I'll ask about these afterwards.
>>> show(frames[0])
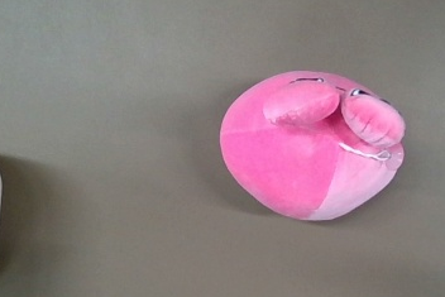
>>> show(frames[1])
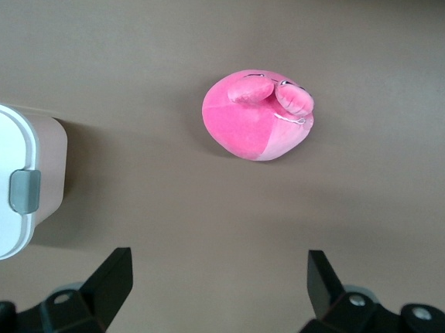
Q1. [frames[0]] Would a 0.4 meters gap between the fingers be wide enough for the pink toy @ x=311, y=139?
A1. Yes.

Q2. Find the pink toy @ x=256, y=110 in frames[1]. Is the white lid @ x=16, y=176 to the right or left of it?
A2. Left.

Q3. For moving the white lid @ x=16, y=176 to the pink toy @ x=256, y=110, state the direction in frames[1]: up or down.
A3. Up.

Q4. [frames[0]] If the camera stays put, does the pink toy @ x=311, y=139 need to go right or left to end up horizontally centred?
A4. Left.

